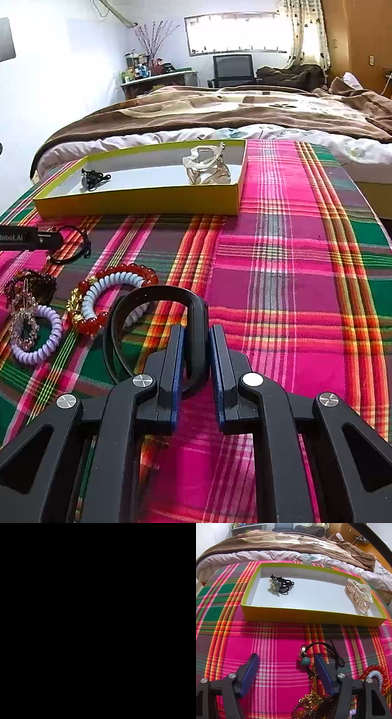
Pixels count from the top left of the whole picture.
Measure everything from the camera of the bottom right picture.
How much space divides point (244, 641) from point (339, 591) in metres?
0.230

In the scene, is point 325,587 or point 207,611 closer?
point 207,611

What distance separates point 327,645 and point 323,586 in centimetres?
15.1

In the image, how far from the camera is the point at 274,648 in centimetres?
13.0

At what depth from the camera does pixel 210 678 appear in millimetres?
86

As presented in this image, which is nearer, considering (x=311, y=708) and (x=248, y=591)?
(x=311, y=708)

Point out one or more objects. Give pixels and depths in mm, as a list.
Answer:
- green bead (305, 660): 115 mm
- yellow-green box (312, 616): 142 mm
- bear charm (280, 585): 181 mm

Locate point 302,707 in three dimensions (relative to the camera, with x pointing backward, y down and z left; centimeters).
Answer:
(-8.5, 9.7, -1.2)

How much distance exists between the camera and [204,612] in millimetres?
145

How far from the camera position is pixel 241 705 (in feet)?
0.256

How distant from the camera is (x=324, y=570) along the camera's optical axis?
233 mm

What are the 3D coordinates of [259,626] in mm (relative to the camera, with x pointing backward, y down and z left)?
(-146, 8, 50)

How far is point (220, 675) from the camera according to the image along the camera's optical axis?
0.308ft

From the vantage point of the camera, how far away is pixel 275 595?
18.7 centimetres

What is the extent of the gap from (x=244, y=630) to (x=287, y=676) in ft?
0.291

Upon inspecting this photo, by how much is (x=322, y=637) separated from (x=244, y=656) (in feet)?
0.372

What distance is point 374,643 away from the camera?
156 millimetres

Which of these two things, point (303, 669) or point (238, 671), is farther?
point (303, 669)
